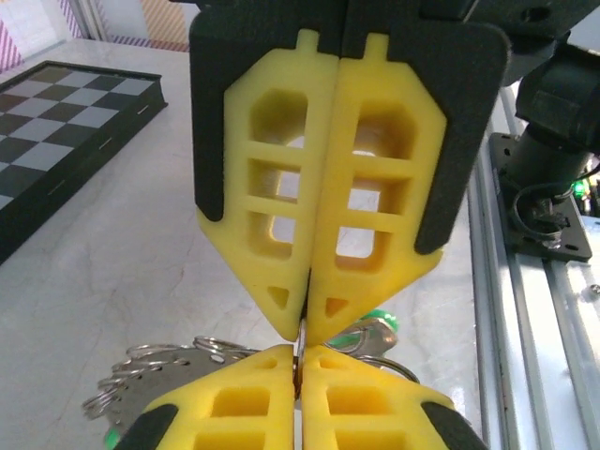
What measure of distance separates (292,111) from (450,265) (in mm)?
287

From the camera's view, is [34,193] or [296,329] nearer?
[296,329]

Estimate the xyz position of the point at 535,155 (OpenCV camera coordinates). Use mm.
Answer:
(226, -67, 342)

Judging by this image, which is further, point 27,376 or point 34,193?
point 34,193

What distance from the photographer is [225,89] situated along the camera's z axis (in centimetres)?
6.4

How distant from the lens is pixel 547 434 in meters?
0.225

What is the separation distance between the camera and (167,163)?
417 mm

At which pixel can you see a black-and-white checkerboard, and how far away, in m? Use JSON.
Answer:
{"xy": [56, 122], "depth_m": 0.399}

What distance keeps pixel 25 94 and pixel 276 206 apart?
518 millimetres

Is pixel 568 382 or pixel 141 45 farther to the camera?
pixel 141 45

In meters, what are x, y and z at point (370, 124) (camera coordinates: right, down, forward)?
(0.014, -0.019, 0.070)

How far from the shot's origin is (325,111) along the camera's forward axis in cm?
6.3

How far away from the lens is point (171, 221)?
1.153 ft

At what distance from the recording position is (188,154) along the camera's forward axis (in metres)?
0.430

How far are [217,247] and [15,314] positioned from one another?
0.941 ft

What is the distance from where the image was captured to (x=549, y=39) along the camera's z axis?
0.292ft

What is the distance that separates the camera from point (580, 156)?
1.073 ft

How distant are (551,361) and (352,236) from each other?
0.176m
